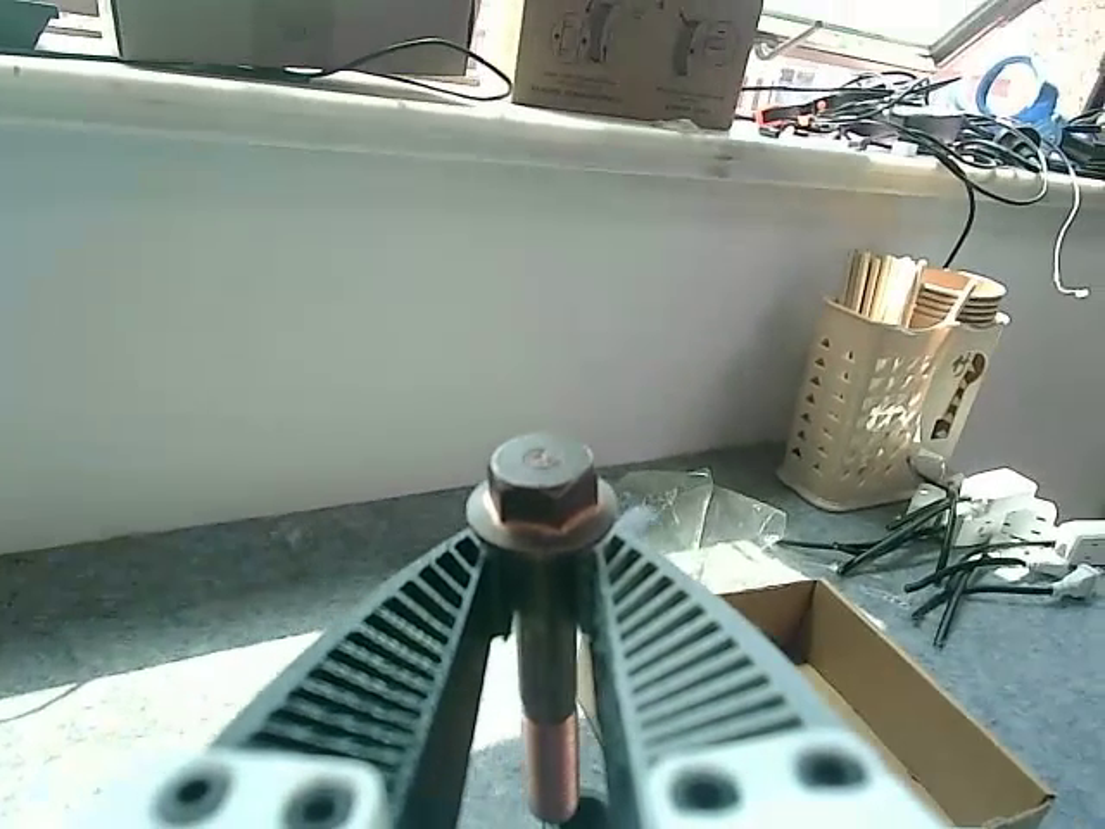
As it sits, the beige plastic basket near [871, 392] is 14.6 cm tall.
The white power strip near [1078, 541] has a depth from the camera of 58.6 cm.
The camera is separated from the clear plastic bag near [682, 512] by 54.3 cm.
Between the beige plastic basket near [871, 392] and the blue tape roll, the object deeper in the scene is the blue tape roll.
